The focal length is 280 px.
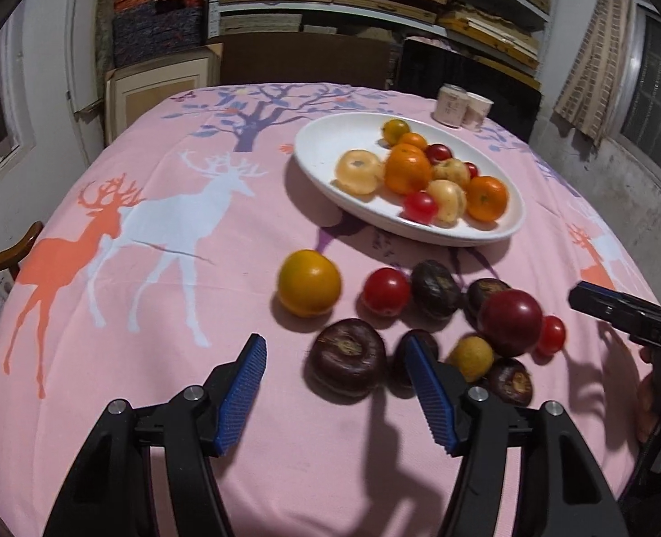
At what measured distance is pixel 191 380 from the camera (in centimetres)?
12.2

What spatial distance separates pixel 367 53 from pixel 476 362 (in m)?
1.446

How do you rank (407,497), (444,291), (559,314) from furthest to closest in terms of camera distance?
1. (559,314)
2. (444,291)
3. (407,497)

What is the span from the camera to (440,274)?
6.58 inches

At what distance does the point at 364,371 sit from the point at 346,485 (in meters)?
0.059

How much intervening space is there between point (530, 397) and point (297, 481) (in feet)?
0.450

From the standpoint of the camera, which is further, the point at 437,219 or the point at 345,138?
the point at 345,138

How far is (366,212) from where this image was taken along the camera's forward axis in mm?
194

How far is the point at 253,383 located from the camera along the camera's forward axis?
0.103 meters

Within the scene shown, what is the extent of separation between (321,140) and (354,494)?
32.0 centimetres

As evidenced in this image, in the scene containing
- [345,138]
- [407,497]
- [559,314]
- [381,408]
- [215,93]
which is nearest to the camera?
[407,497]

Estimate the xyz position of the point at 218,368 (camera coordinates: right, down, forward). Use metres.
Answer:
(-0.042, 0.037, 0.092)

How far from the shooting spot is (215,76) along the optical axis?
3.236 ft

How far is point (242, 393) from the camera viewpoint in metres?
0.088

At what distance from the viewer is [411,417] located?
129 millimetres

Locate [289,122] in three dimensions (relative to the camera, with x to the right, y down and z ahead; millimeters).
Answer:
(-62, -218, 369)

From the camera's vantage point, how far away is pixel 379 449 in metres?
0.116

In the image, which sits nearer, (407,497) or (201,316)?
(407,497)

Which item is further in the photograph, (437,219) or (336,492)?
(437,219)

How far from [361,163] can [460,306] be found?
5.59 inches

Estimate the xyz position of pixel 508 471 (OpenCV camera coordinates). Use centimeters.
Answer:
(10.2, 11.7, 10.1)

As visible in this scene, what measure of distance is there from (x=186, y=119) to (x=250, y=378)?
0.445m

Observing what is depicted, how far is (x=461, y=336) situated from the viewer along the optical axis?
0.167 m
